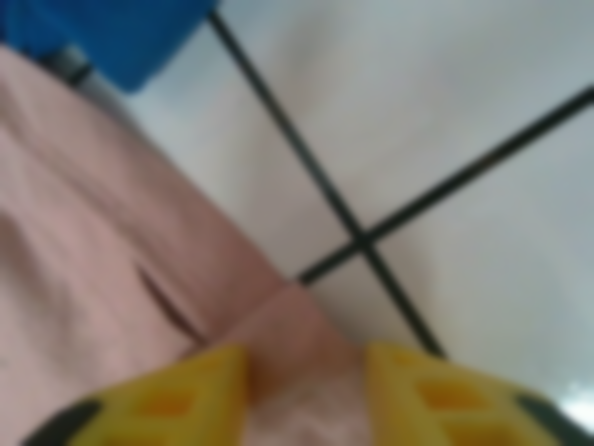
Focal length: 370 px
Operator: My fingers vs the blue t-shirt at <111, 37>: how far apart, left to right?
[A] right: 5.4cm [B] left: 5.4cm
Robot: [B]
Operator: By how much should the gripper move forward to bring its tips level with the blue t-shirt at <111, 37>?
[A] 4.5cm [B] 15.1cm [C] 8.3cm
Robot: [A]
